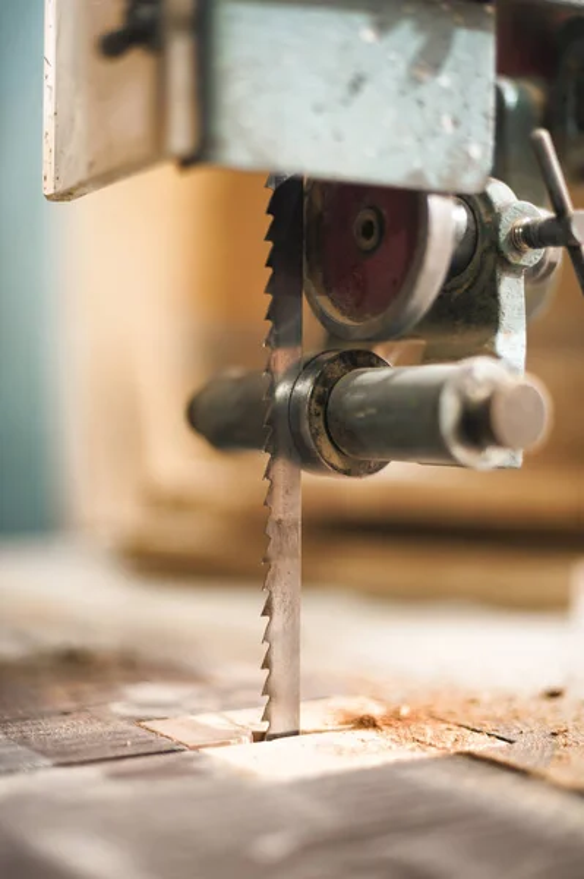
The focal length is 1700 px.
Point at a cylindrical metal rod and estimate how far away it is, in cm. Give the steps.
Location: (385, 413)
Edge pixels: (189, 410), (546, 413)
Size in the image = √((546 - 189)² + (413 - 410)²) = 357 px
Real size ≈ 12.3 cm
Depth = focal length × real size / size in the image = 1700 × 12.3 / 357 = 58.6 cm
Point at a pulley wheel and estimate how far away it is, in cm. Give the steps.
Location: (375, 257)
Edge pixels: (350, 340), (395, 189)
Size in the image = √((395 - 350)² + (340 - 189)²) = 158 px
Real size ≈ 5.9 cm
Depth = focal length × real size / size in the image = 1700 × 5.9 / 158 = 63.5 cm
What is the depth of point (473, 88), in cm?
59.1
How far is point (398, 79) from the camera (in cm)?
57.6
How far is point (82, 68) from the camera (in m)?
0.597
